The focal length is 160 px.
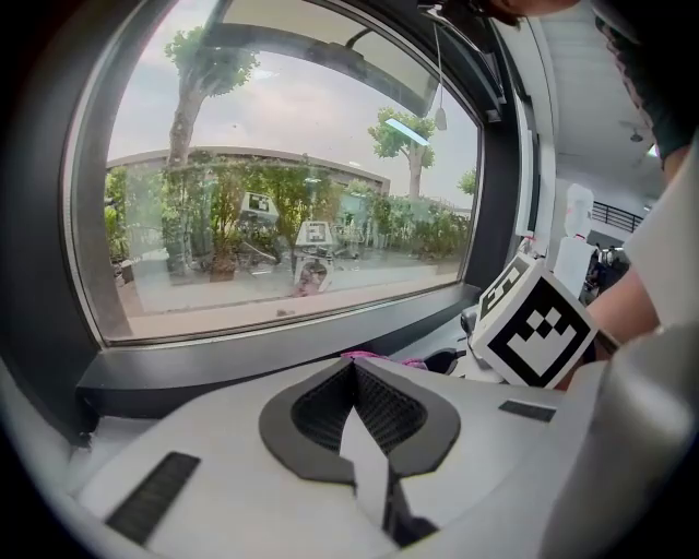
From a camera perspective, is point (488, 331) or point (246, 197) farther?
point (246, 197)

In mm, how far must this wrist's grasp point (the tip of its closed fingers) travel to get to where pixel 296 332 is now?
126

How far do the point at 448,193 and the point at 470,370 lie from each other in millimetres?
428

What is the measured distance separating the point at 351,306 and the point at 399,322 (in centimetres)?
8.6

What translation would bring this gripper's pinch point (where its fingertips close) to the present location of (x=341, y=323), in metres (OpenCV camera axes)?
(-0.021, 0.014, 0.127)

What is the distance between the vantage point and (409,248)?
1.113 feet

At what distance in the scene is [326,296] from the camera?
262 millimetres

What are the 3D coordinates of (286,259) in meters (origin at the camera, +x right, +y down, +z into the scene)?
(-0.086, -0.026, 0.214)

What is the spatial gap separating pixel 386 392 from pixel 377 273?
25.2 cm

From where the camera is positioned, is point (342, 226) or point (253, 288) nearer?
point (253, 288)

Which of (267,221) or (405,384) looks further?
(267,221)

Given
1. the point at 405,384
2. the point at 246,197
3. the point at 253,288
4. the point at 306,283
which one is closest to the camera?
the point at 405,384

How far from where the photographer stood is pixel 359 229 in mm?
263

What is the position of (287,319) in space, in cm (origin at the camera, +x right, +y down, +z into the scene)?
(-9.1, 6.0, 22.7)

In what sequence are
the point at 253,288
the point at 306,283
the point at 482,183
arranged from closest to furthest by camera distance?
the point at 253,288, the point at 306,283, the point at 482,183

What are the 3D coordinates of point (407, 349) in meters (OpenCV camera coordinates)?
(0.100, 0.125, 0.265)

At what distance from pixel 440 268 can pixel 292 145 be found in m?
0.446

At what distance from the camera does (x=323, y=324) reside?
0.752 feet

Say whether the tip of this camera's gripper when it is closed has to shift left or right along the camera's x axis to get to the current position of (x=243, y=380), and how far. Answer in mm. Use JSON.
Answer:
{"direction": "left", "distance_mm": 112}

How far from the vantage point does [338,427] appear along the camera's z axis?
0.081 m

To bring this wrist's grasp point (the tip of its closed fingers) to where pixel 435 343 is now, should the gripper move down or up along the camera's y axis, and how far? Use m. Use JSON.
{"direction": "down", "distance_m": 0.072}

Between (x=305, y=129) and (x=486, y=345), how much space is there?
292mm

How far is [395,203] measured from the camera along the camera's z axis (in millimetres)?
287

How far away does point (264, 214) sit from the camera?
18.3 cm

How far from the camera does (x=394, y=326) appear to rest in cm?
24.1

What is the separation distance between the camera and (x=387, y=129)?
231 millimetres

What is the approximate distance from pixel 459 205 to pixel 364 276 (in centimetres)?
37.6
